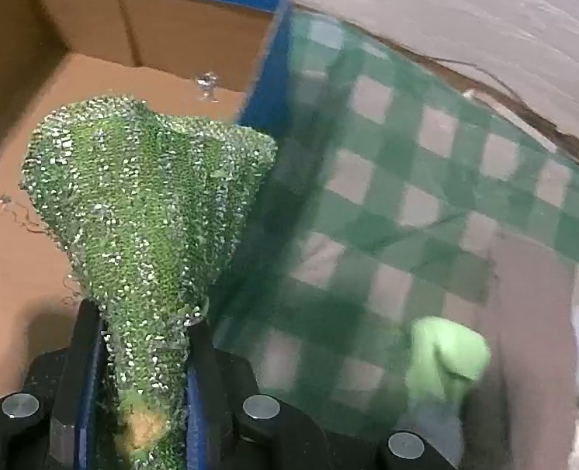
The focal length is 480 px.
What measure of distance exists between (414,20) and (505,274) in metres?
0.657

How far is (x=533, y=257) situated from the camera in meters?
0.307

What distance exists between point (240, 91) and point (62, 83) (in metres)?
0.147

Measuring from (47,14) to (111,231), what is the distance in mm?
324

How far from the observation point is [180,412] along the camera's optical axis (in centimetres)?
9.1

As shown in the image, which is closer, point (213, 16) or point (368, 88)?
point (213, 16)

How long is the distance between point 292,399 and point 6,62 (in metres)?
0.328

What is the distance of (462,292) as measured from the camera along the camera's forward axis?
1.073ft

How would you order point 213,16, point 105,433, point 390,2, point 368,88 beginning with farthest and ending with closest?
point 390,2, point 368,88, point 213,16, point 105,433

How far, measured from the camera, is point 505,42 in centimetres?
74.7

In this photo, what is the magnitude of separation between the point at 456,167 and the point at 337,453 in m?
0.314

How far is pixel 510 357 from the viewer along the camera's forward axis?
0.276m

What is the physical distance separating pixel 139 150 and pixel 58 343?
8.42 inches

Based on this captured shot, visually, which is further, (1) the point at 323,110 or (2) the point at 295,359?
(1) the point at 323,110

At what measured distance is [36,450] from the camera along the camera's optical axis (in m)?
0.066

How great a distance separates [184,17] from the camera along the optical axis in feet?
0.968

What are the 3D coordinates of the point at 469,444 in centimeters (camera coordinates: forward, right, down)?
(26.1, 11.9, 12.5)

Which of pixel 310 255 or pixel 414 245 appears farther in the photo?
pixel 414 245

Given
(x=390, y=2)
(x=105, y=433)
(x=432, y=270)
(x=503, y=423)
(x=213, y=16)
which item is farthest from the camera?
(x=390, y=2)

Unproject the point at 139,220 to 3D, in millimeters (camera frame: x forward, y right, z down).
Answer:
(99, -32, -3)

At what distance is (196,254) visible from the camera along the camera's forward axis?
10.6cm

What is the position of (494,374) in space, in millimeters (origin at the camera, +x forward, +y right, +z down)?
(271, 132, 85)

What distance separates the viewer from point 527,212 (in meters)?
0.354
